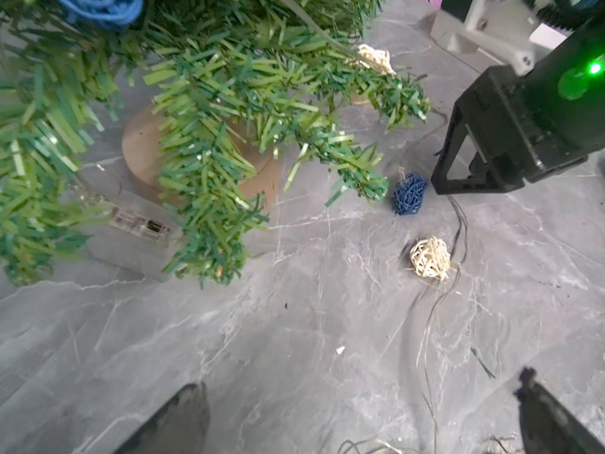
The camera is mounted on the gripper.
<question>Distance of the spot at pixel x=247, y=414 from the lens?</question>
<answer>9.3 in</answer>
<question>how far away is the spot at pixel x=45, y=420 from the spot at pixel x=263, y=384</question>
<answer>4.6 in</answer>
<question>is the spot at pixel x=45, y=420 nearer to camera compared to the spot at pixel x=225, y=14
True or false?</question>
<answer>false</answer>
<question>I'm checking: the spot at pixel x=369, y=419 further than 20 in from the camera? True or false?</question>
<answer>false</answer>
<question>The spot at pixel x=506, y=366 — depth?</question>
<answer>9.6 in</answer>
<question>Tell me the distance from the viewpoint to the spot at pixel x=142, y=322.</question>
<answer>10.5 in</answer>
